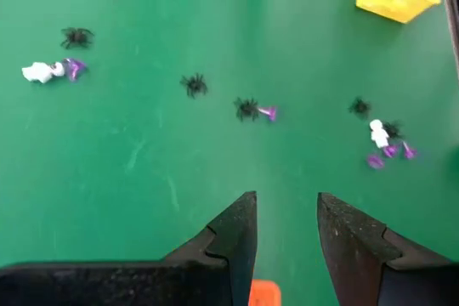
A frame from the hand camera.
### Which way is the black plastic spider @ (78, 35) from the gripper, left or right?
Left

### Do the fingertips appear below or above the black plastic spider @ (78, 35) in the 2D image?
Below

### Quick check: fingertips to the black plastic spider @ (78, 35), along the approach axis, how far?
24.6 cm

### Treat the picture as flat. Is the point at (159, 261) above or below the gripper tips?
Below

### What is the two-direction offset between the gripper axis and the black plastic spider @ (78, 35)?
Left 22.5 cm; up 7.9 cm

